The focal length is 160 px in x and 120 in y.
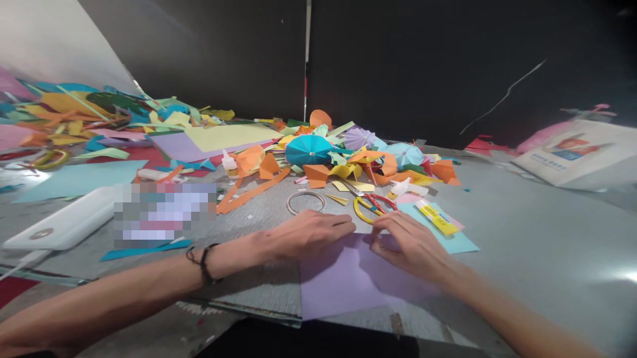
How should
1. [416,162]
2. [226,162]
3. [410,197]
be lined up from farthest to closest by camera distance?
[416,162] → [410,197] → [226,162]

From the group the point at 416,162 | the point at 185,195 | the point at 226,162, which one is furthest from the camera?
the point at 416,162

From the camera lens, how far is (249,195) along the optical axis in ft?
1.239

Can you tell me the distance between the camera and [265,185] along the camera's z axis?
1.354 feet

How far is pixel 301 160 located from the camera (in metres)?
0.450

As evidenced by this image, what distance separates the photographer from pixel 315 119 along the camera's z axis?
67.9cm

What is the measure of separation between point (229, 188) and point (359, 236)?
328 mm

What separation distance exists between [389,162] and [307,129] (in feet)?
1.053

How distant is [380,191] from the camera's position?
44.8cm

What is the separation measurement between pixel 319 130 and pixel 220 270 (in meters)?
0.489

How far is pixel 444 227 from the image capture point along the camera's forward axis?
343 millimetres

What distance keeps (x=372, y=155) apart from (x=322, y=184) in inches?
6.74

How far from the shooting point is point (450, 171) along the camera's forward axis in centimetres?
53.8

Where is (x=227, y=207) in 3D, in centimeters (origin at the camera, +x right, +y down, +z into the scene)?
(-20.8, 8.7, 34.0)

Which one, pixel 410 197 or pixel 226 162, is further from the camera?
pixel 410 197

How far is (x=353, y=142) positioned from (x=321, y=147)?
0.142 m

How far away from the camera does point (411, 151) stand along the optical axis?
0.552 meters

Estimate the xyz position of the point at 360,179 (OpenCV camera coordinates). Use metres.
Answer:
(0.103, 0.008, 0.486)

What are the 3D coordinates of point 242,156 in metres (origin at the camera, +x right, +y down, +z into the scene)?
(-0.202, -0.065, 0.387)

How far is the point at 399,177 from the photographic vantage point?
48.4 centimetres

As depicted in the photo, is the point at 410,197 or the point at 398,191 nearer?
the point at 398,191

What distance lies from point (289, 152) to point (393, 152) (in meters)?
0.348

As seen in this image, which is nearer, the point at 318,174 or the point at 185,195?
the point at 185,195
